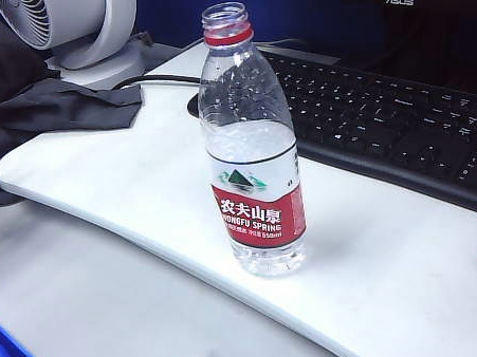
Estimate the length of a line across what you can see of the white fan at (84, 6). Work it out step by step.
Real size ~ 22.2 cm
Edges: (2, 14), (136, 1)
Apparent size = sqrt((136 - 2)**2 + (14 - 1)**2) = 135 px
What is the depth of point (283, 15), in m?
0.783
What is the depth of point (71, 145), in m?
0.640
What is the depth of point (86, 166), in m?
0.597
